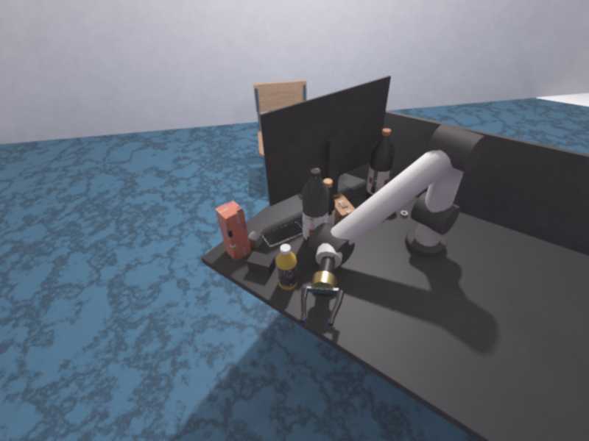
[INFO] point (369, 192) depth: 1.342 metres.
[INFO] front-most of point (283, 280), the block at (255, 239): Point (283, 280).
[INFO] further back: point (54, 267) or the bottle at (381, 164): Point (54, 267).
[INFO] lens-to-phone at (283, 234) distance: 1.216 metres.
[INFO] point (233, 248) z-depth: 1.094 metres.
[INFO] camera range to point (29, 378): 1.642 metres.
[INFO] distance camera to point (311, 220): 1.068 metres.
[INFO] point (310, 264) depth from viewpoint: 1.107 metres.
